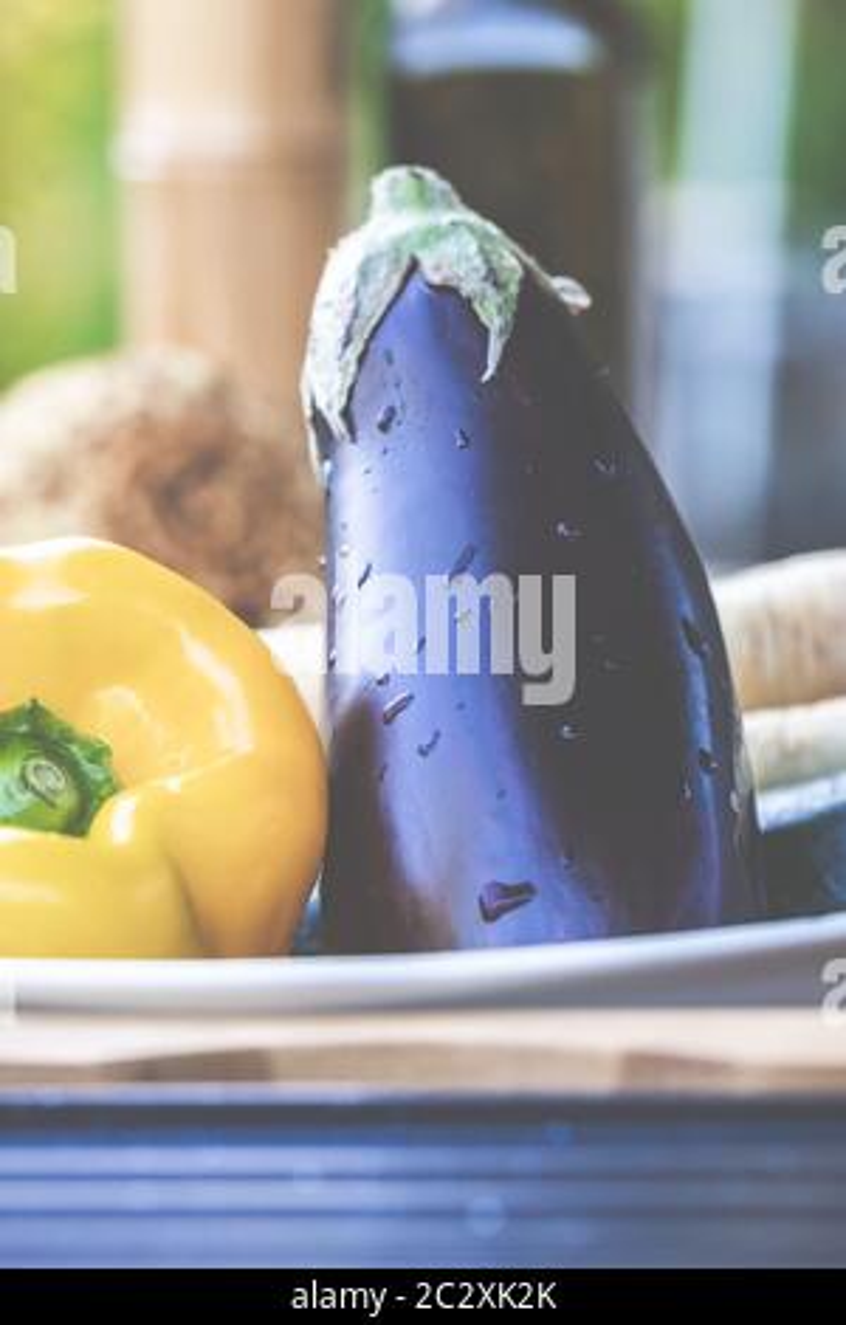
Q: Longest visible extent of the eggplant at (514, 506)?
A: 17.5cm
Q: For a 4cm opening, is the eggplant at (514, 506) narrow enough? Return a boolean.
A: false
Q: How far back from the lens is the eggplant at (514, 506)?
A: 84.8cm
